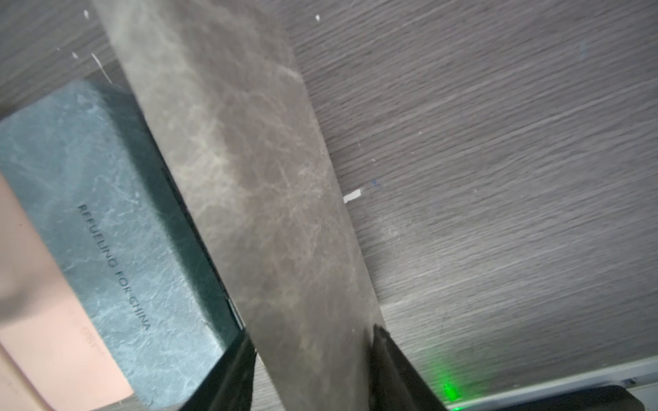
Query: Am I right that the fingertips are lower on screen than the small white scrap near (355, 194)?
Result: Yep
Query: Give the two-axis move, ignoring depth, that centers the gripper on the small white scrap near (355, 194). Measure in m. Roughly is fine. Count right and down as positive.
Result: (0.02, -0.04)
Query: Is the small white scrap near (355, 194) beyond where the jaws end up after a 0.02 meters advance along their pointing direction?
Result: Yep
